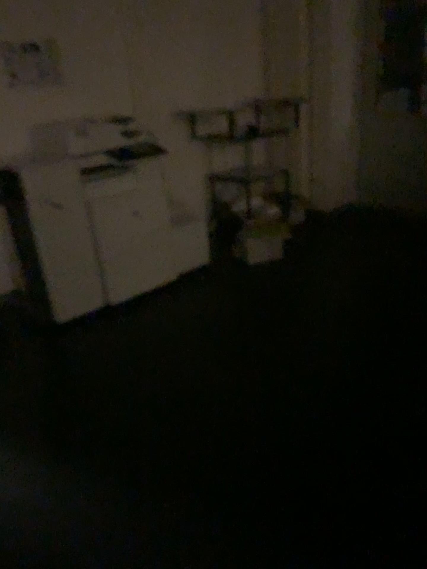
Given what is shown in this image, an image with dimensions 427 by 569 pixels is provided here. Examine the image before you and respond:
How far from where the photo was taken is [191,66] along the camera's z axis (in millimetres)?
4148

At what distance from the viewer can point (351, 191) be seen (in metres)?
4.98

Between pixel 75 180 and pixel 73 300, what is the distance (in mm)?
764

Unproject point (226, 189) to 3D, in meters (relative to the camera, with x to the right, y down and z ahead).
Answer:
(0.14, -0.88, 4.77)

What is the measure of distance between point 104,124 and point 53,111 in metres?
0.38

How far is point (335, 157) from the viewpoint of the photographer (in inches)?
181

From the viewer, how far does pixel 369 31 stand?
429cm

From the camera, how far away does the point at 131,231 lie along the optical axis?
321 cm

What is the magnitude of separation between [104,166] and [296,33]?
233 cm

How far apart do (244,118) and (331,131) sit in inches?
32.0

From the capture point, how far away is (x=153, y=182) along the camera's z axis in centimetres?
324

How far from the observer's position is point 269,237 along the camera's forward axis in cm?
377

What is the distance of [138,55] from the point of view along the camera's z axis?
3.76 m

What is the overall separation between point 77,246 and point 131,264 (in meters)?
0.41

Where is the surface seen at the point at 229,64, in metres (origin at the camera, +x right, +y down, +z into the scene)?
(0.15, -1.96, 4.43)

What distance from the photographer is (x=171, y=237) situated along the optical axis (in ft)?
11.5

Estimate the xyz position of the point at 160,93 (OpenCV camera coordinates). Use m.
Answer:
(-0.43, -1.52, 3.98)

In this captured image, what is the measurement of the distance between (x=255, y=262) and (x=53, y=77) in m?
1.97
